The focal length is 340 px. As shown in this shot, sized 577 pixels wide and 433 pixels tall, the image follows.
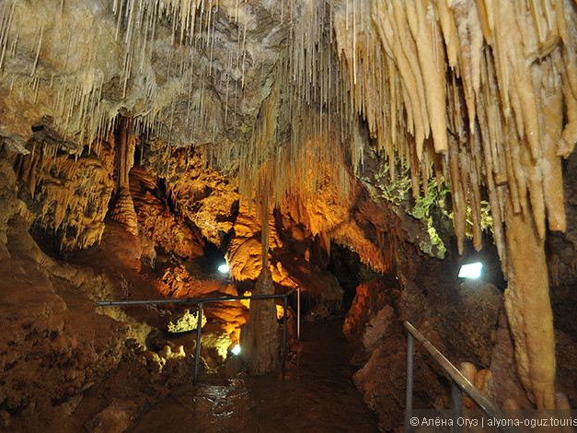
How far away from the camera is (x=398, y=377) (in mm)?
5412

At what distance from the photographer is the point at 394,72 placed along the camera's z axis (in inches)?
130

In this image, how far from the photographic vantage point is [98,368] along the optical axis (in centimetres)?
450

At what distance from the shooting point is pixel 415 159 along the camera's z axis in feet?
13.6

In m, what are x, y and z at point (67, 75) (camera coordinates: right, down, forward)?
(-2.46, -1.58, 3.74)

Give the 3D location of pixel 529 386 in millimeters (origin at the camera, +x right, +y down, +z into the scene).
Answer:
(2175, 1532, 3079)

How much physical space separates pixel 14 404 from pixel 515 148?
5.17 metres

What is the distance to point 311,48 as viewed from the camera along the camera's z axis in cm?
423

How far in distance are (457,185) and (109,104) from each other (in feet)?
14.3

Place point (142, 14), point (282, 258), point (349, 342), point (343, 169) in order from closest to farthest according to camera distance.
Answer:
point (142, 14)
point (343, 169)
point (349, 342)
point (282, 258)

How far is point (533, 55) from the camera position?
236 cm

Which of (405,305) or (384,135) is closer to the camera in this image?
(384,135)

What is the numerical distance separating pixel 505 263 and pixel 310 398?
3416mm

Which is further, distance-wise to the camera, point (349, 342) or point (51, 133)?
point (349, 342)

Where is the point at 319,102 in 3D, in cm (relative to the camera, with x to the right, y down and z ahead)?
(51, -185, 552)

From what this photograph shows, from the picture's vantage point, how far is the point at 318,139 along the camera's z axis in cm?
620

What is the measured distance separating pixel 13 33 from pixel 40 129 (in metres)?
1.32

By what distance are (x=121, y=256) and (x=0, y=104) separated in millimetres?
4471

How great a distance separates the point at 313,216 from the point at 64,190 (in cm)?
550

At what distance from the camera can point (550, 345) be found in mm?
3040

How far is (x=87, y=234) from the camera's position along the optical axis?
6.82 meters

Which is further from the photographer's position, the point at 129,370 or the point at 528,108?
the point at 129,370

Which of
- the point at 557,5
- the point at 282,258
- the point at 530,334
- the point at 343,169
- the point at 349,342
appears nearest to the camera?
the point at 557,5
